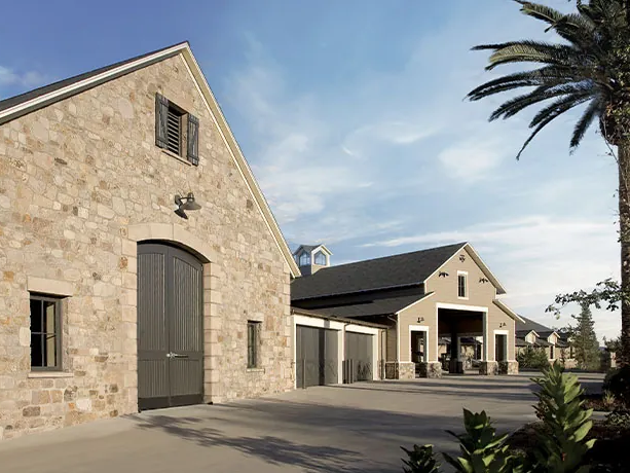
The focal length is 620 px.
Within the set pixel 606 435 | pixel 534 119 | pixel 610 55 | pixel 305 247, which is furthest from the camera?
pixel 305 247

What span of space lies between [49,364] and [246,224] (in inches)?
273

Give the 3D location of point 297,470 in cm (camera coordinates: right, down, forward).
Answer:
(-21, 280, 748)

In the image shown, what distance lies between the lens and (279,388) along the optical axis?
58.9ft

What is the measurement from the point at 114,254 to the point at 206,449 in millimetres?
4934

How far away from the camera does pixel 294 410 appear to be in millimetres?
13818

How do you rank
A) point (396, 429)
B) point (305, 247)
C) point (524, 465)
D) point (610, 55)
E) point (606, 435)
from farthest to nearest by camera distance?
point (305, 247) → point (610, 55) → point (396, 429) → point (606, 435) → point (524, 465)

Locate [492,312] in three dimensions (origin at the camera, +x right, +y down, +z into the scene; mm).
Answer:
(10345, 4396, 36203)

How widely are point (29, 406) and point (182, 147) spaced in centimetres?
672

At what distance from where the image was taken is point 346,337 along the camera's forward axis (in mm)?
26643

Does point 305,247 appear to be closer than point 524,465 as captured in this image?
No

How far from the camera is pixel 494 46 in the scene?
15.6m

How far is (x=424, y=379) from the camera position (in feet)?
94.7

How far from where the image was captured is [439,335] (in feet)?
139

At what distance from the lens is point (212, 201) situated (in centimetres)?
1533

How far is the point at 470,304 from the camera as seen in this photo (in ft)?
115

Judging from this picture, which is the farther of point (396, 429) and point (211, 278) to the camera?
point (211, 278)

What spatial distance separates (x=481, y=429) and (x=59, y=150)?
33.4 ft

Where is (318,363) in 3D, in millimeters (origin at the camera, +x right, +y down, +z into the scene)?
(119, 4846, 23828)

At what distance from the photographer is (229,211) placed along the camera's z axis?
16.0 metres

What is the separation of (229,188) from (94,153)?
462cm

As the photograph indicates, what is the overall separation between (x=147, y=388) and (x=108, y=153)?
16.1 feet

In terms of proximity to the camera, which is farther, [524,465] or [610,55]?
[610,55]
